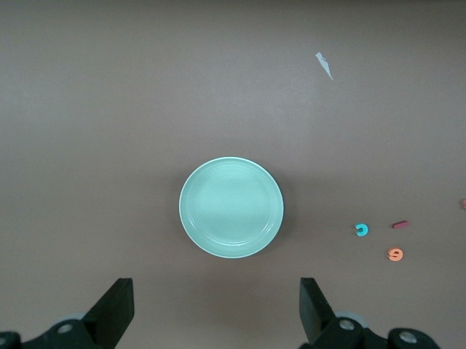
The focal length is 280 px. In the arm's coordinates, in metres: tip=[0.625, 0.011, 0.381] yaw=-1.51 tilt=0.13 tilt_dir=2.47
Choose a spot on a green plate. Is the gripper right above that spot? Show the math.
Green plate: pixel (230, 198)
Where the gripper would land: (247, 173)
Offset right in the image ≈ -0.034 m
Offset up in the image ≈ -0.049 m
Image right, in the arm's axes = (cos(yaw), sin(yaw)) = (cos(-1.51), sin(-1.51)) = (0.061, -0.998)
Image up, in the arm's axes = (-sin(yaw), cos(yaw)) = (0.998, 0.061)
Move = offset right × image right + offset up × image up = -0.034 × (0.061, -0.998) + (-0.049) × (0.998, 0.061) = (-0.051, 0.031) m
Goal = tip + move = (0.625, 0.011) + (-0.051, 0.031) = (0.574, 0.042) m
Distance to move = √((-0.051)² + 0.031²) = 0.060 m
Lined up (within 0.02 m)? 0.060 ≥ 0.02, so no
